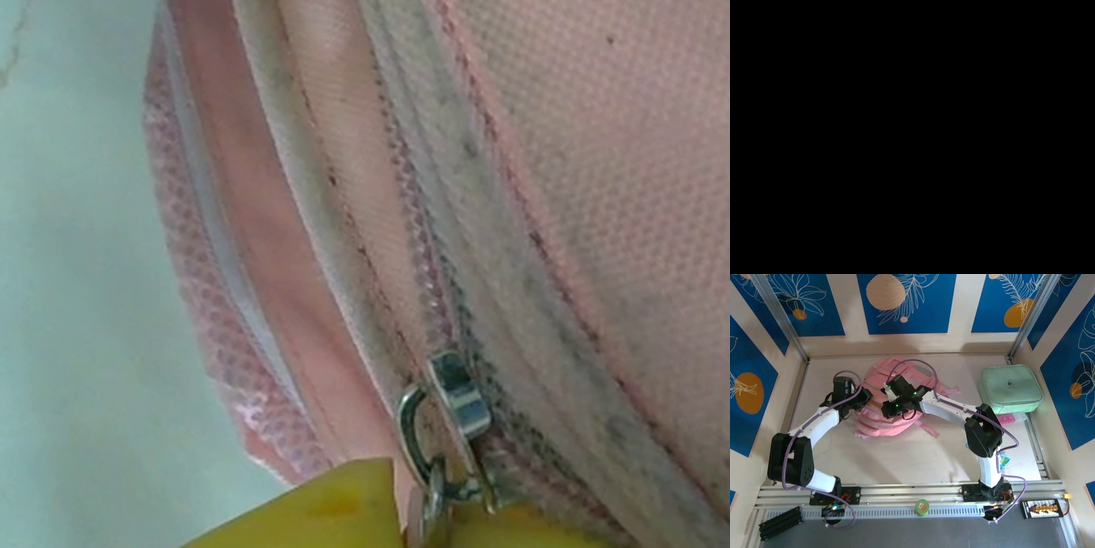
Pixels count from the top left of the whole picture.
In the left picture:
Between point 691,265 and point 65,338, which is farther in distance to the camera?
point 65,338

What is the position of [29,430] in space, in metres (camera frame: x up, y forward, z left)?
(-0.056, 0.317, 0.120)

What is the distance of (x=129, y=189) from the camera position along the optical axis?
0.943 feet

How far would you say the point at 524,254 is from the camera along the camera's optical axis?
0.07m

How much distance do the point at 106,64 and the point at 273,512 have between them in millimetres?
245

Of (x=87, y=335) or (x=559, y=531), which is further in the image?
(x=87, y=335)

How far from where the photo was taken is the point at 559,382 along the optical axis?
7.0 centimetres

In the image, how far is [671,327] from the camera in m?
0.07

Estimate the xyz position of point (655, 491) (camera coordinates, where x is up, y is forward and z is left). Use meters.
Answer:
(-0.017, 0.067, -0.023)

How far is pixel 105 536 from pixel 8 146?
14.5 centimetres

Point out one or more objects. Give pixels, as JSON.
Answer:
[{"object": "zip", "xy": [412, 232]}]

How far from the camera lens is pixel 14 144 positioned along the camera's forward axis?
0.32 metres

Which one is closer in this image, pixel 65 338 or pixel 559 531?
pixel 559 531

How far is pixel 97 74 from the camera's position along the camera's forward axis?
0.966ft

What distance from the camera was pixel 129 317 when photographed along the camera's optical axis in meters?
0.29

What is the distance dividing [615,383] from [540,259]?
0.01 m

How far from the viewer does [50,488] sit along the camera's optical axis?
0.31 meters

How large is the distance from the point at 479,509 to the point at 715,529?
0.073ft
